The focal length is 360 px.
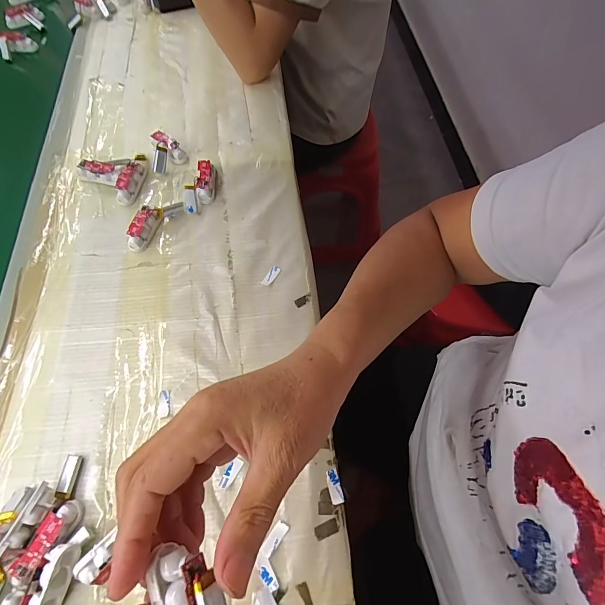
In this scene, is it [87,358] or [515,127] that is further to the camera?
[515,127]

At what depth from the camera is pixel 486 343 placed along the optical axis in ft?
1.42

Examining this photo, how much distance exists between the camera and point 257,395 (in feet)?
0.63

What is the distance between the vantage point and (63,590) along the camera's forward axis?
0.27m

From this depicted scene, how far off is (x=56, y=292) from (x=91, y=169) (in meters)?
0.17

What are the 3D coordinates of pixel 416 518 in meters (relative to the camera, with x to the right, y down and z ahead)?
(0.126, 0.240, 0.400)

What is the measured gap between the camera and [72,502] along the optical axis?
12.02 inches

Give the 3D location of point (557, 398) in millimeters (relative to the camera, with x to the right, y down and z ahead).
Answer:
(168, 63, 238)

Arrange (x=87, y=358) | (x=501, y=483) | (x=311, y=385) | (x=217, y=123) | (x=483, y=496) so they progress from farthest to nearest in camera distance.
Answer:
(x=217, y=123) → (x=87, y=358) → (x=483, y=496) → (x=501, y=483) → (x=311, y=385)

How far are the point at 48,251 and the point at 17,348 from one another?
11.7 centimetres

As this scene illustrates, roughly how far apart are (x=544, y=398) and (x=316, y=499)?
0.633 ft

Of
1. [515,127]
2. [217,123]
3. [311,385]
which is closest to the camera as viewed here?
[311,385]

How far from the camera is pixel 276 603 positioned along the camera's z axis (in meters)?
0.28

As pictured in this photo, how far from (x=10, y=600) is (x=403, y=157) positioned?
4.715ft

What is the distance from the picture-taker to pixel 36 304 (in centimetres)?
39.4

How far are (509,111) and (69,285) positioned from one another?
1.40m

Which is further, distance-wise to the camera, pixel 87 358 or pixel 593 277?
pixel 87 358

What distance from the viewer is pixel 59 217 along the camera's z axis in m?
0.44

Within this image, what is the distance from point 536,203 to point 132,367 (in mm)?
373

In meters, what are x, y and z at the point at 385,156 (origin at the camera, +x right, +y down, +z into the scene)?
(0.288, -0.507, 1.258)

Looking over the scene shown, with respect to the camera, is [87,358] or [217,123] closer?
[87,358]

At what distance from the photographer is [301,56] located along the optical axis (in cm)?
68.4

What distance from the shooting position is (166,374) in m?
0.36
